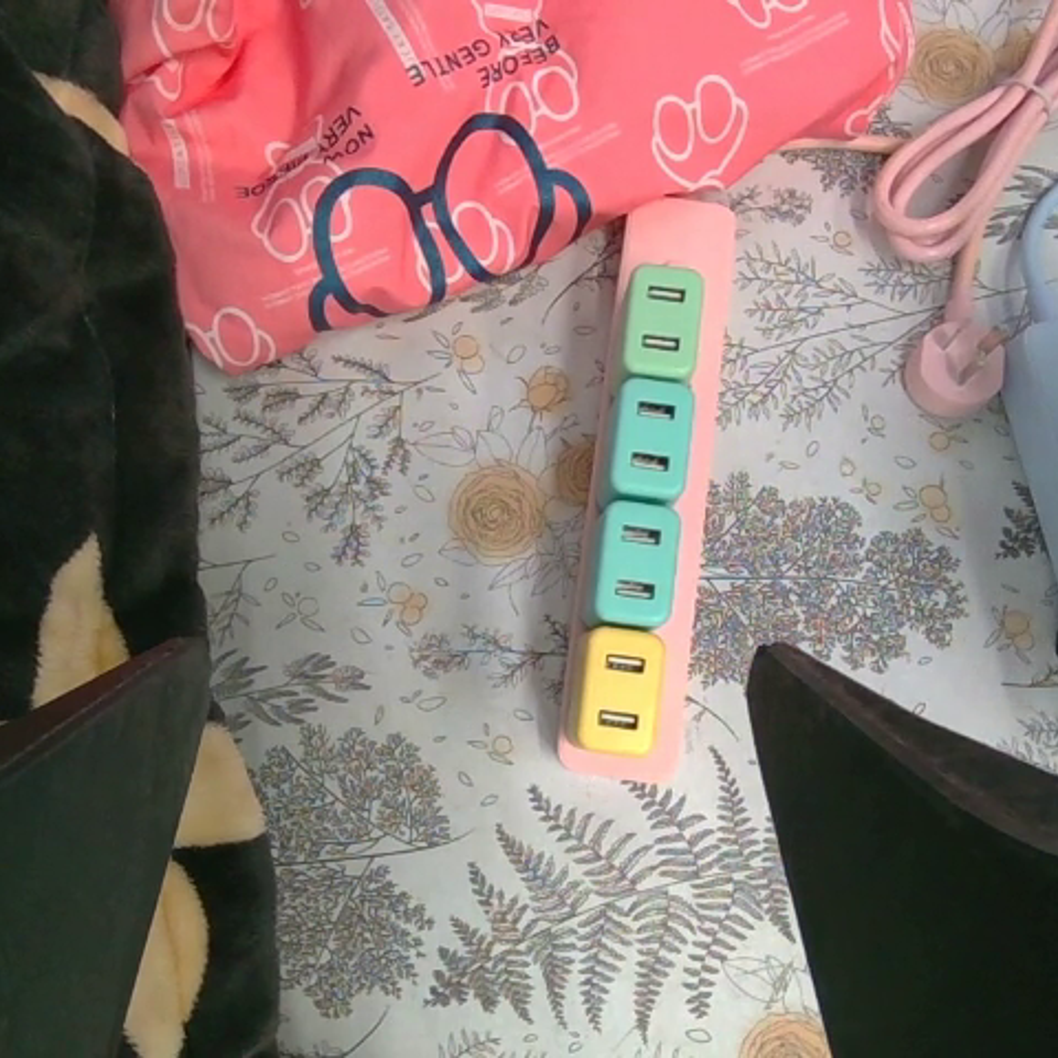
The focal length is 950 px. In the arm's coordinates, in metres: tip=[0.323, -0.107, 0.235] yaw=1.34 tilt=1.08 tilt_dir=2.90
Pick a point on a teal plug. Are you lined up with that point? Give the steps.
Teal plug: pixel (635, 534)
Spot straight below the gripper: (480, 704)
Error right in the picture ≈ 0.050 m
Error up in the picture ≈ 0.053 m
Picture right, in the arm's axes = (cos(yaw), sin(yaw)) = (cos(1.34), sin(1.34)) = (0.229, 0.973)
Picture up, in the arm's axes = (-sin(yaw), cos(yaw)) = (-0.973, 0.229)
Move = error right * picture right + error up * picture up = 0.050 * (0.229, 0.973) + 0.053 * (-0.973, 0.229) = (-0.040, 0.061) m
Target = tip + move = (0.323, -0.107) + (-0.040, 0.061) = (0.283, -0.046) m
Length of the move = sqrt((-0.040)^2 + 0.061^2) = 0.073 m
Lined up (within 0.02 m)? 0.073 >= 0.02, so no
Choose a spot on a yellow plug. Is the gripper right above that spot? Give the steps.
Yellow plug: pixel (622, 655)
Spot straight below the gripper: (480, 704)
Error right in the picture ≈ 0.045 m
Error up in the picture ≈ 0.013 m
Picture right, in the arm's axes = (cos(yaw), sin(yaw)) = (cos(1.34), sin(1.34)) = (0.229, 0.973)
Picture up, in the arm's axes = (-sin(yaw), cos(yaw)) = (-0.973, 0.229)
Move = error right * picture right + error up * picture up = 0.045 * (0.229, 0.973) + 0.013 * (-0.973, 0.229) = (-0.002, 0.047) m
Target = tip + move = (0.323, -0.107) + (-0.002, 0.047) = (0.321, -0.060) m
Length of the move = sqrt((-0.002)^2 + 0.047^2) = 0.047 m
Lined up (within 0.02 m)? 0.047 >= 0.02, so no
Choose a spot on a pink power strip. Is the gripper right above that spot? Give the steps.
Pink power strip: pixel (679, 230)
Spot straight below the gripper: (480, 704)
Error right in the picture ≈ 0.079 m
Error up in the picture ≈ 0.185 m
Picture right, in the arm's axes = (cos(yaw), sin(yaw)) = (cos(1.34), sin(1.34)) = (0.229, 0.973)
Picture up, in the arm's axes = (-sin(yaw), cos(yaw)) = (-0.973, 0.229)
Move = error right * picture right + error up * picture up = 0.079 * (0.229, 0.973) + 0.185 * (-0.973, 0.229) = (-0.162, 0.119) m
Target = tip + move = (0.323, -0.107) + (-0.162, 0.119) = (0.161, 0.012) m
Length of the move = sqrt((-0.162)^2 + 0.119^2) = 0.201 m
Lined up (within 0.02 m)? 0.201 >= 0.02, so no
